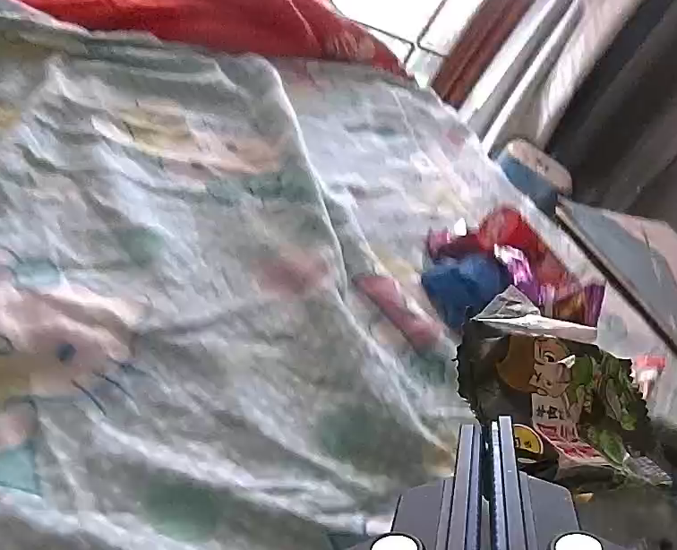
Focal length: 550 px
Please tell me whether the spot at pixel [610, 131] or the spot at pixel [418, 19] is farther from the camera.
The spot at pixel [610, 131], by depth.

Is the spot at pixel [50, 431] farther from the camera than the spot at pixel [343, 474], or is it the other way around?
Farther: the spot at pixel [343, 474]

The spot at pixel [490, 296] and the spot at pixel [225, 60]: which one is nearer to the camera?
I'd say the spot at pixel [490, 296].

